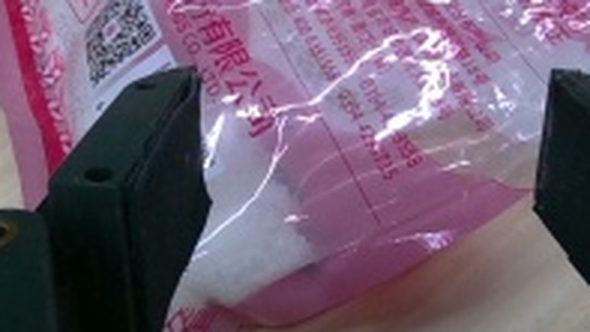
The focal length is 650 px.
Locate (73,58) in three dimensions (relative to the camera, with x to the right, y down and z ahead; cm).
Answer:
(-5.7, -2.8, 17.0)

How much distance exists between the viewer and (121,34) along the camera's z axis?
15.9cm

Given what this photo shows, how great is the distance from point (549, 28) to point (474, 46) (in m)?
0.017

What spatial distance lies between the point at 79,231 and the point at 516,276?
3.92 inches

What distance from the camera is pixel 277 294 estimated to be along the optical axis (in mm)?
138

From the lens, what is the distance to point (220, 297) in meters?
0.138

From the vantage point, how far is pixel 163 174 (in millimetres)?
84

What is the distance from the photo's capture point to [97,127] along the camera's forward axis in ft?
0.282

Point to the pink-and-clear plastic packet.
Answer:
[417, 4]

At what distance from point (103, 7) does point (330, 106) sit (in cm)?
6.9

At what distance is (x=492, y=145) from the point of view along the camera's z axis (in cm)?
12.9

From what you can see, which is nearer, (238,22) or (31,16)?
(238,22)

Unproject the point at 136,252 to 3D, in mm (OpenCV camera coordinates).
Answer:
(-18, 10, 76)

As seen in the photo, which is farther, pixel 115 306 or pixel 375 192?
pixel 375 192

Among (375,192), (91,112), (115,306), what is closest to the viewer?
(115,306)

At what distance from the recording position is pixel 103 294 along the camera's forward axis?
3.03 inches

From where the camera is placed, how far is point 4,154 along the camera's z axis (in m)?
0.186

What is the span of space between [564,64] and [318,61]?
0.052 metres
